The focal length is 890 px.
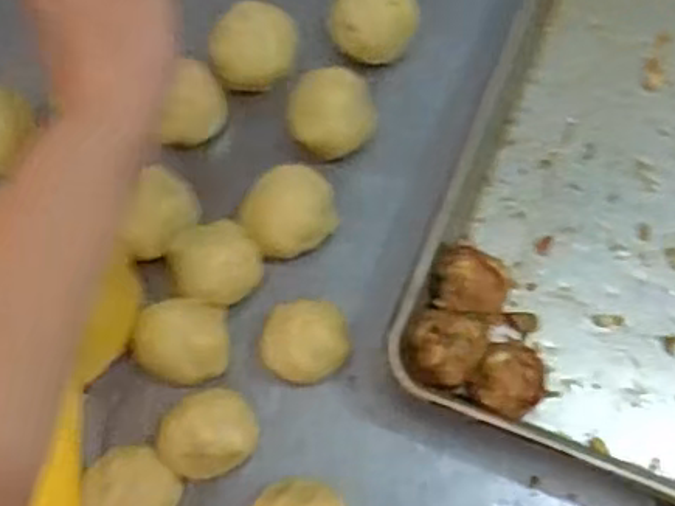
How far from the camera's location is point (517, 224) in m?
0.564

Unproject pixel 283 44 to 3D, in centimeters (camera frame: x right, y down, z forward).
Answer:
(-3.5, -13.5, 59.6)

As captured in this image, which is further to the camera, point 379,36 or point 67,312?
point 379,36

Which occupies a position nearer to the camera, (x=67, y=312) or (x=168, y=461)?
(x=67, y=312)

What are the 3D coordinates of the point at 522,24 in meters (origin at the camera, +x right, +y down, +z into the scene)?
(0.114, -0.140, 0.560)

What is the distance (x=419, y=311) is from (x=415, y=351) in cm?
2.8

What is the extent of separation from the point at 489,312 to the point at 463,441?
0.091 meters

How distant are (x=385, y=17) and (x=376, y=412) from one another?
9.95 inches

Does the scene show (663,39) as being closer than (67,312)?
No

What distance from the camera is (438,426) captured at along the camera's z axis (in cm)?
55.7

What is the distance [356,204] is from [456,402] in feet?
0.564

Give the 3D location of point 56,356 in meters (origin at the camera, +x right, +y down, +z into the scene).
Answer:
(-0.118, 0.044, 0.375)

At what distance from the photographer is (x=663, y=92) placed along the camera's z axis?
23.19 inches

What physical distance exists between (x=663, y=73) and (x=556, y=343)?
7.82 inches

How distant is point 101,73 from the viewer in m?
0.419

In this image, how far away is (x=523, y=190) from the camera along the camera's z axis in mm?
571

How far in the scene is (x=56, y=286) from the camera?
1.221 feet

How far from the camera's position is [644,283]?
547 millimetres

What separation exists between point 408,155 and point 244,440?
0.221 m

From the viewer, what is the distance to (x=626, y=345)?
535 millimetres

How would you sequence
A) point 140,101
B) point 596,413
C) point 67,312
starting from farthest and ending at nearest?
point 596,413, point 140,101, point 67,312

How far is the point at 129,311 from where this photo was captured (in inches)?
21.57

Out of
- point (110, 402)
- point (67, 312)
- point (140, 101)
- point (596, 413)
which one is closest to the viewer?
point (67, 312)
